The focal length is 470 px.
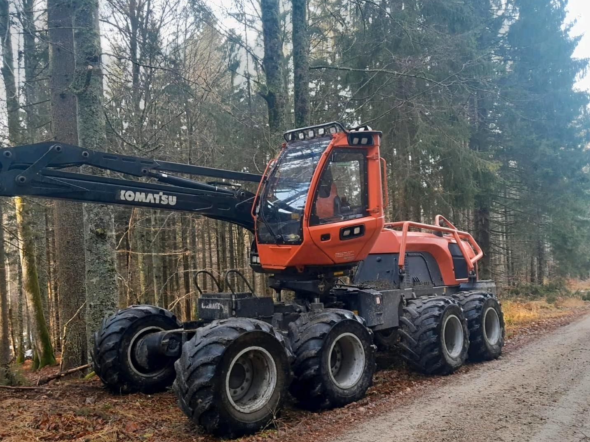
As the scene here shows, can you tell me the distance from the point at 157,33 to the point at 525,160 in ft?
48.7

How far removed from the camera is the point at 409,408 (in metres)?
5.46

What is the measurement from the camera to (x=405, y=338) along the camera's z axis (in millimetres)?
7145

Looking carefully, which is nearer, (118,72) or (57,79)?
(57,79)

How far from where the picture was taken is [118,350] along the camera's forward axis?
19.7ft

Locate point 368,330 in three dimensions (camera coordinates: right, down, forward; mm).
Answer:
(933, 1388, 5959)

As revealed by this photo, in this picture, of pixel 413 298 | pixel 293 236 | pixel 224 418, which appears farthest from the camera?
pixel 413 298

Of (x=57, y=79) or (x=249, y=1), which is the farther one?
(x=249, y=1)

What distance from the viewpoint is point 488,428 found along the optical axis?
4.71 metres

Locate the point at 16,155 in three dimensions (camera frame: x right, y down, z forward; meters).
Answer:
(-2.88, -0.68, 4.91)

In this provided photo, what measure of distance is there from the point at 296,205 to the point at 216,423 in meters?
2.77

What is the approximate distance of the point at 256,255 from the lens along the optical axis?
22.2 ft

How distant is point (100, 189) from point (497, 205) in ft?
60.9

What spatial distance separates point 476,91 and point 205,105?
28.3 ft

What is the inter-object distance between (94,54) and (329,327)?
18.0 ft

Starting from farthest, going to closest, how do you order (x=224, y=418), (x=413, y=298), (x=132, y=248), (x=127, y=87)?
(x=132, y=248)
(x=127, y=87)
(x=413, y=298)
(x=224, y=418)

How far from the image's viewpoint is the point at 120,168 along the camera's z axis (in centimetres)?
547

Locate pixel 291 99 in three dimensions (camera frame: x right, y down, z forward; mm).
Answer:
(-137, -4270, 16665)

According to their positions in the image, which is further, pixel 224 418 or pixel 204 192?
pixel 204 192

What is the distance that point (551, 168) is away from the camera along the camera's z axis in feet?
63.3

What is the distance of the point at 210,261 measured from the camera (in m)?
19.5

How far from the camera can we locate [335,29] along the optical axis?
13195 millimetres

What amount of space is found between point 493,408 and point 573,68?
789 inches
